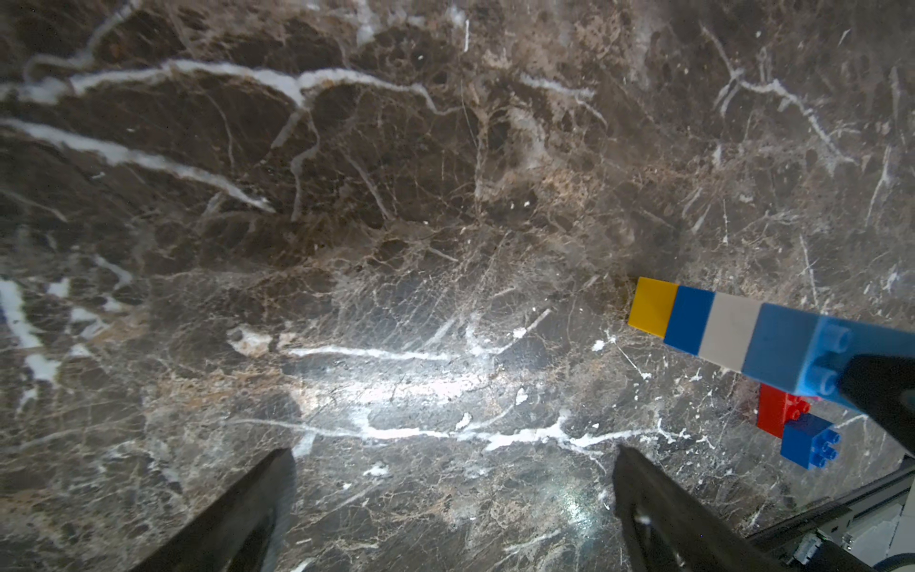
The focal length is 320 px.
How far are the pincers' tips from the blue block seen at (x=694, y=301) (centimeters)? Roughly 15.3 centimeters
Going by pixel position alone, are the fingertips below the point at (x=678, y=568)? No
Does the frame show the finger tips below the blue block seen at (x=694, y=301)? Yes
